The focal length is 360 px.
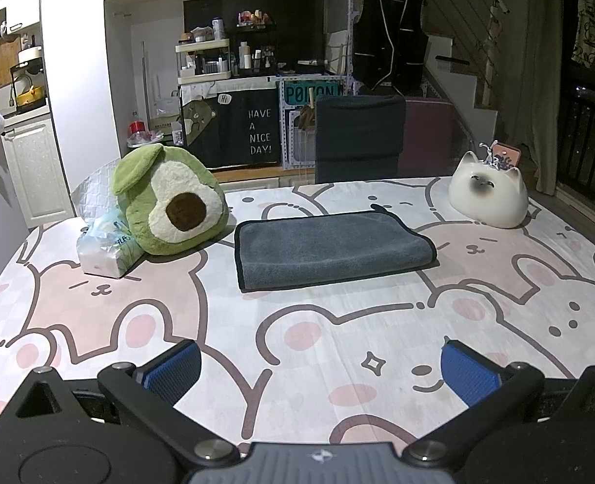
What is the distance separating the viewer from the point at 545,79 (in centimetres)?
233.4

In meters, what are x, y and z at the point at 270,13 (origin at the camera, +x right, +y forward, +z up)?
(-0.207, 2.137, 1.560)

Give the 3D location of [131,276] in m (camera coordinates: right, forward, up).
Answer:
(-0.267, 0.542, -0.052)

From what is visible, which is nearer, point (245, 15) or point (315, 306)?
point (315, 306)

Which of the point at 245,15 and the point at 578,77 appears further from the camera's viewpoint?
the point at 578,77

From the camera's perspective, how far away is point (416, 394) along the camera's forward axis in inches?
13.63

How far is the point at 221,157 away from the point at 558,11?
295.4 centimetres

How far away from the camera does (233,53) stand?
205.1 centimetres

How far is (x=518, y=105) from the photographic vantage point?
269.7 cm

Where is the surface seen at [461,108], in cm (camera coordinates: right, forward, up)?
(113.2, 225.0, 94.8)

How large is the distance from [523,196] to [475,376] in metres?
0.652

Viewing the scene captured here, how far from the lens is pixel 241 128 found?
2215 mm

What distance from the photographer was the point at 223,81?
2.048 metres

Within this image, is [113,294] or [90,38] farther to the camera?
[90,38]

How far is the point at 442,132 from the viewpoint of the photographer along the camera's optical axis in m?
2.080

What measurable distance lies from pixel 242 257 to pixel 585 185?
10.178 ft

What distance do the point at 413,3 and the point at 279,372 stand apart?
7.420 feet

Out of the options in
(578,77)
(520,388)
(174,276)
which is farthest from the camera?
(578,77)

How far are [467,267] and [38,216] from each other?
2.683m

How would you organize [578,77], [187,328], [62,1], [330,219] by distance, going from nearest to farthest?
[187,328] < [330,219] < [62,1] < [578,77]

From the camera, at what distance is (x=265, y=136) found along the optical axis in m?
2.263

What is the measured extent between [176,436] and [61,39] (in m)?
2.413

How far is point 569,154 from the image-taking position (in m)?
2.443
